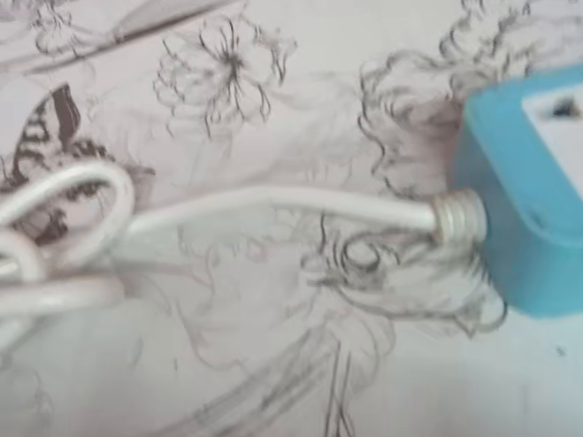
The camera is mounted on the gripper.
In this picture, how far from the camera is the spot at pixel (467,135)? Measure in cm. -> 16.1
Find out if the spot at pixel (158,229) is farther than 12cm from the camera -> Yes
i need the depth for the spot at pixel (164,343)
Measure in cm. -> 16.5
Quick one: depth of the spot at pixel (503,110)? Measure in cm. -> 15.9
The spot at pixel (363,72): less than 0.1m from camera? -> No
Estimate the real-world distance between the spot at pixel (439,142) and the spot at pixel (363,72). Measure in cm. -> 3.9
